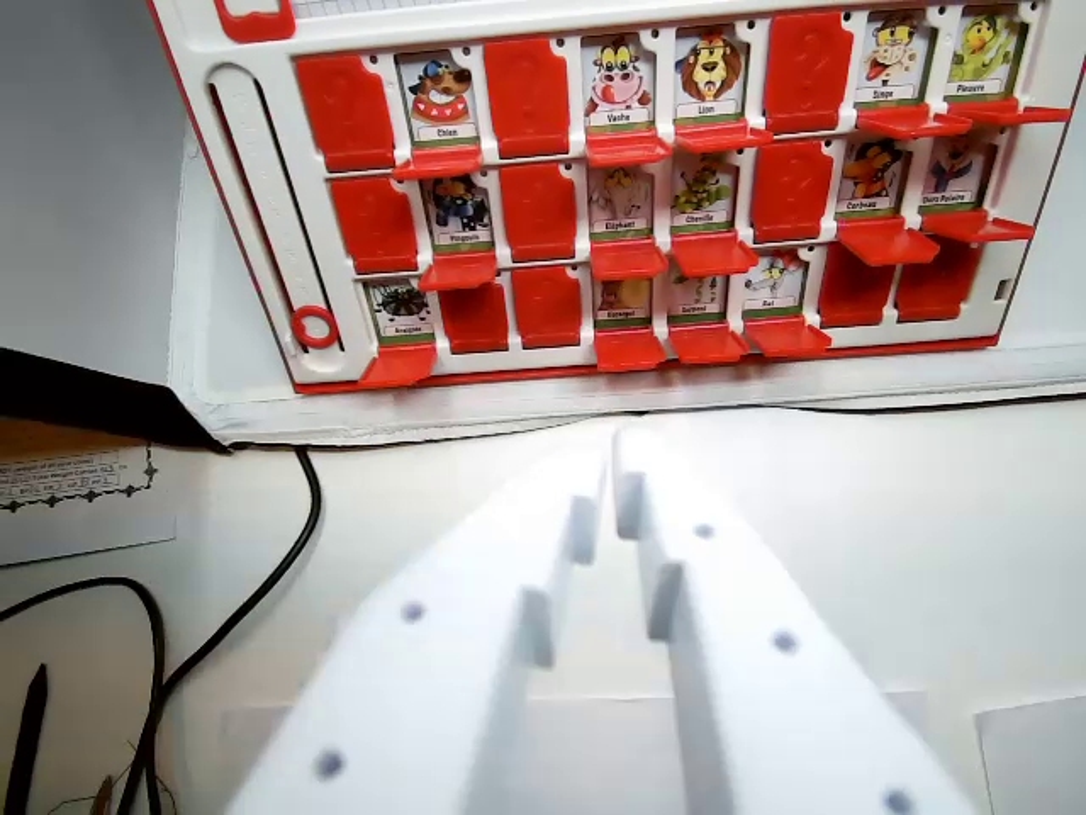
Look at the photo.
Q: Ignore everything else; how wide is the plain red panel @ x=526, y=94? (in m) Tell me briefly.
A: 0.028 meters
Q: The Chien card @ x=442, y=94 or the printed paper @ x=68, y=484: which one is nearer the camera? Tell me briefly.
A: The Chien card, I think.
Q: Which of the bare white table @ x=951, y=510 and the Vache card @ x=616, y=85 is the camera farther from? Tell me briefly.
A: The bare white table, by depth.
